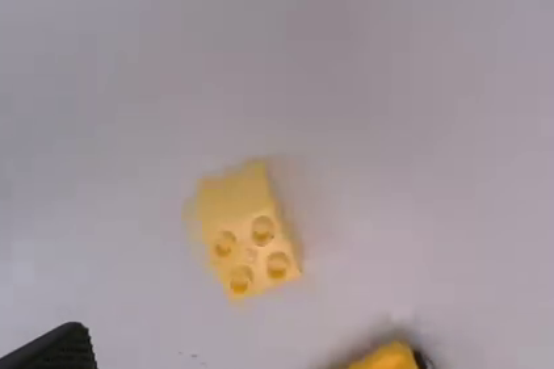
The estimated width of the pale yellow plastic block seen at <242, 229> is 1.3 inches.
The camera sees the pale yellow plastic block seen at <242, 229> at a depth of 8.0 inches.
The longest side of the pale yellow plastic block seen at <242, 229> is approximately 2.0 inches.
